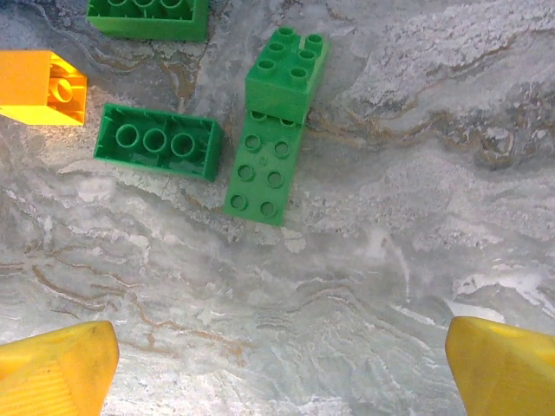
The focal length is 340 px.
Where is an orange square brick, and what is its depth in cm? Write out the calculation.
Location: (43, 91)
Edges: (43, 50), (43, 124)
Apparent size = 124 − 50 = 74 px
Real size ≈ 4.3 cm
Distance from the camera = focal length × real size ÷ apparent size = 340 × 4.3 ÷ 74 = 19.8 cm
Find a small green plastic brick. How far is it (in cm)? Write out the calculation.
Location: (165, 142)
Edges: (99, 130), (220, 151)
Apparent size = √((220 − 99)² + (151 − 130)²) = 123 px
Real size ≈ 6.7 cm
Distance from the camera = focal length × real size ÷ apparent size = 340 × 6.7 ÷ 123 = 18.5 cm
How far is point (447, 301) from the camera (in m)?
0.184
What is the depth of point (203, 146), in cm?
18.9
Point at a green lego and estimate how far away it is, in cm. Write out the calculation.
Location: (132, 19)
Edges: (89, 20), (207, 20)
Apparent size = 207 − 89 = 118 px
Real size ≈ 6.6 cm
Distance from the camera = focal length × real size ÷ apparent size = 340 × 6.6 ÷ 118 = 19.0 cm
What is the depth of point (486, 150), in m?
0.188
